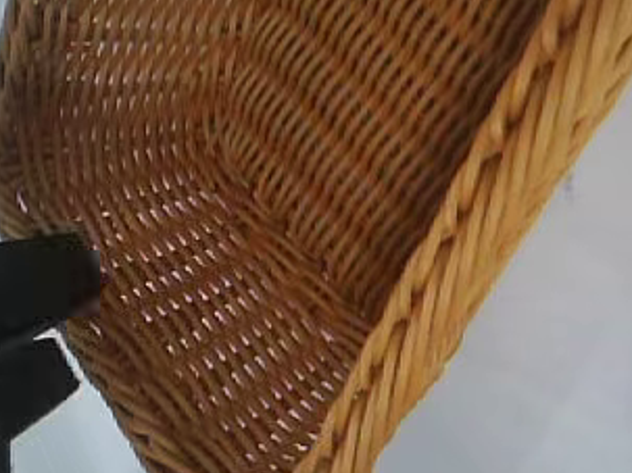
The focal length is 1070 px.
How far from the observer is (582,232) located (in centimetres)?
28.9

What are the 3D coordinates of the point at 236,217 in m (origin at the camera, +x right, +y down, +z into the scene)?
(-0.028, -0.006, 0.378)

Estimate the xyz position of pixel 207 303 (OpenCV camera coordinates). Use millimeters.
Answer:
(-35, 22, 353)

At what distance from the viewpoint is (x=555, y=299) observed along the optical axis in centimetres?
30.2

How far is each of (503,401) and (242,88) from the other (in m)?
0.140

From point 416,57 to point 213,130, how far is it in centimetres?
9.6

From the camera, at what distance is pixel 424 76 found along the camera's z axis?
31.7cm

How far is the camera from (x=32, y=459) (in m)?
0.605

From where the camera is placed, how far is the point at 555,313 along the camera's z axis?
30.3 centimetres

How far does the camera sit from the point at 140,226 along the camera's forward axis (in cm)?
36.2

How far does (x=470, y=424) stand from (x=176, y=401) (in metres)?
0.091

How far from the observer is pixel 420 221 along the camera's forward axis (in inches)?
13.00

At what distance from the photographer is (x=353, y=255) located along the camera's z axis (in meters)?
0.354

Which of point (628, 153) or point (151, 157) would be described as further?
point (151, 157)

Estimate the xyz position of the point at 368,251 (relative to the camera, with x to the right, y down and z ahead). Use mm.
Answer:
(17, 5, 349)

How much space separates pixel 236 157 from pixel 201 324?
68 mm

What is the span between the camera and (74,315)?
13.03 inches

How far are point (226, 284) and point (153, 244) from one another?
27mm

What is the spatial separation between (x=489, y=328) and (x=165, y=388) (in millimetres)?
99
